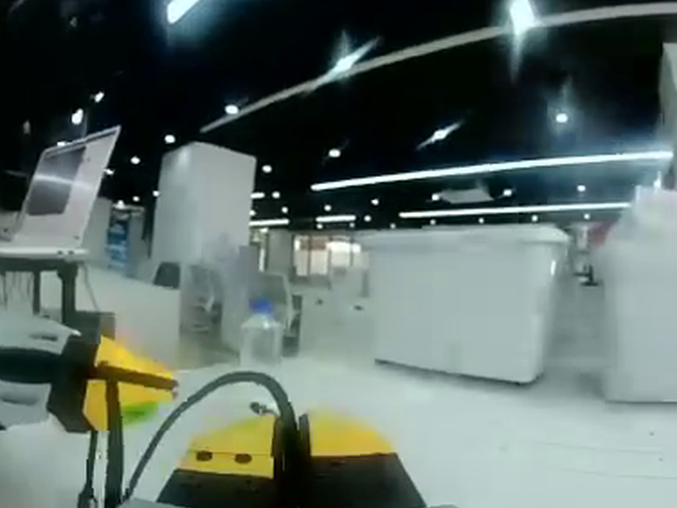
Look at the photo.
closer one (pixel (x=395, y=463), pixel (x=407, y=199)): Pixel (x=395, y=463).
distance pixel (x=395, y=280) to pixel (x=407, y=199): 446.3 cm.
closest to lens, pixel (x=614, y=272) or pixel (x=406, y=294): Pixel (x=614, y=272).
